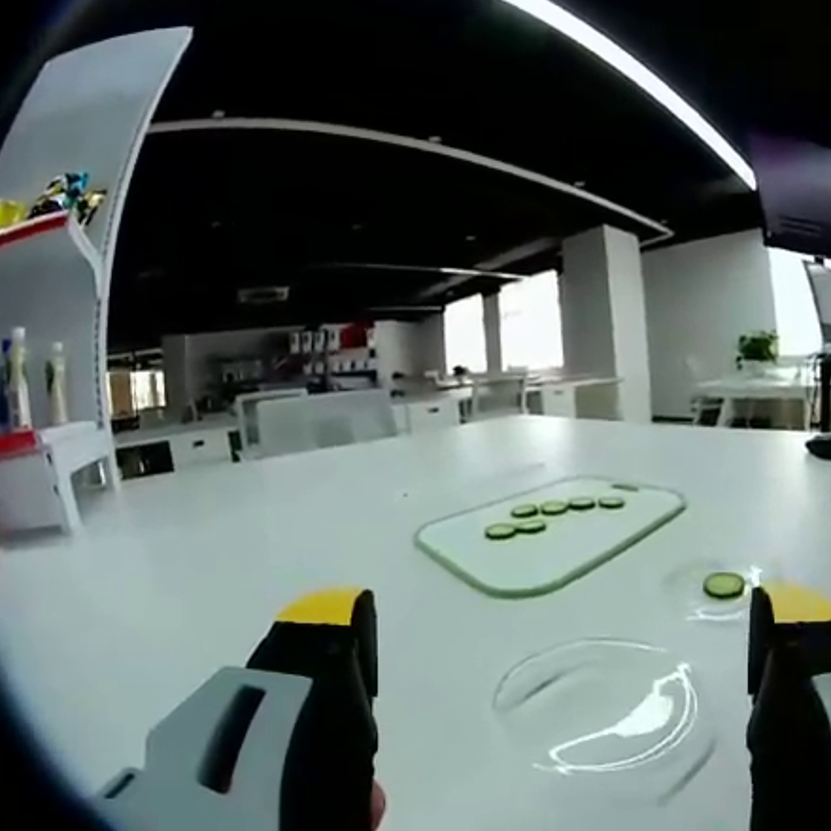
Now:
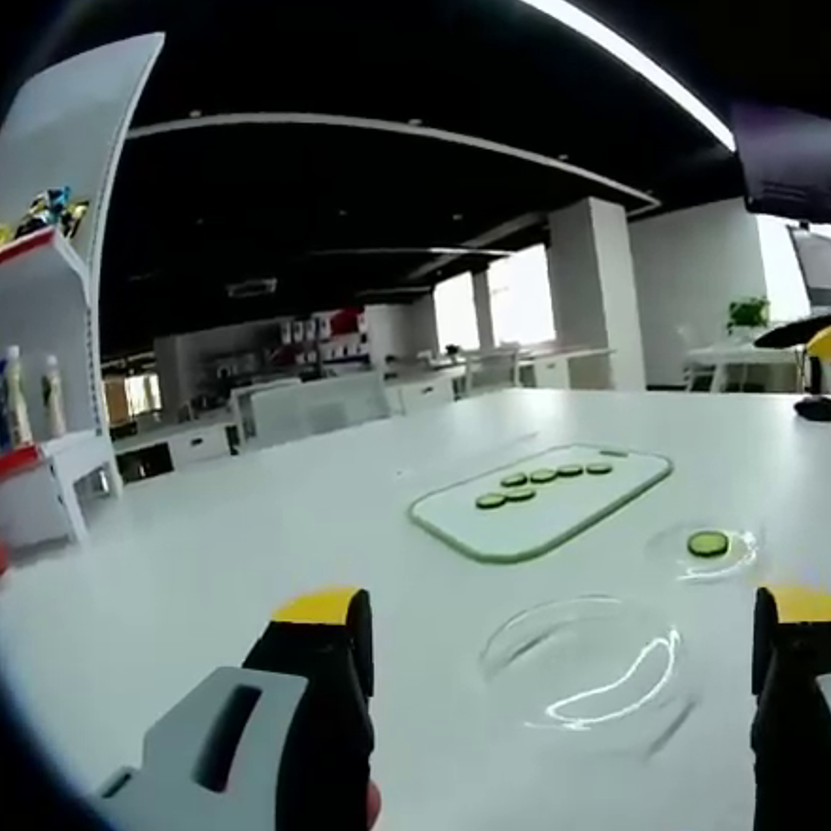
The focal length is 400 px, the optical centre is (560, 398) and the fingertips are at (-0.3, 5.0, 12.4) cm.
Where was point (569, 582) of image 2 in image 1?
[581, 620]
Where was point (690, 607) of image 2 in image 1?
[703, 649]
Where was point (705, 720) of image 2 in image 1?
[720, 762]
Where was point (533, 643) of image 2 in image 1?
[545, 684]
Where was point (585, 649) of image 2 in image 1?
[598, 691]
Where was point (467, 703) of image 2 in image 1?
[476, 742]
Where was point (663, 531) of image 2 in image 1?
[677, 570]
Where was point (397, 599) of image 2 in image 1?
[402, 628]
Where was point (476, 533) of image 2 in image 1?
[486, 564]
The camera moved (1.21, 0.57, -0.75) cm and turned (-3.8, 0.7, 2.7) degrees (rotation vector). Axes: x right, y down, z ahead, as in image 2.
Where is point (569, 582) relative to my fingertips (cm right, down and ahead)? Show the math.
Match in image 1: (581, 620)
Lens distortion: too large to triangulate
Depth ≈ 27.0 cm
Right of the camera ≈ 0.7 cm
Down from the camera ≈ 13.4 cm
From the fingertips = (right, down, depth) - fingertips = (0.7, 13.4, 27.0) - (-0.3, 5.0, 12.4) = (1.0, 8.4, 14.6) cm
If I closed now, would that point be between the fingertips? no
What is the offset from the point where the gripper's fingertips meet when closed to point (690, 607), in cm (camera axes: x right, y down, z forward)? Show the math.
Match in image 1: (703, 649)
Lens distortion: too large to triangulate
Depth ≈ 22.0 cm
Right of the camera ≈ 8.3 cm
Down from the camera ≈ 13.3 cm
From the fingertips = (right, down, depth) - fingertips = (8.3, 13.3, 22.0) - (-0.3, 5.0, 12.4) = (8.6, 8.3, 9.6) cm
If I closed now, would that point be between the fingertips? no
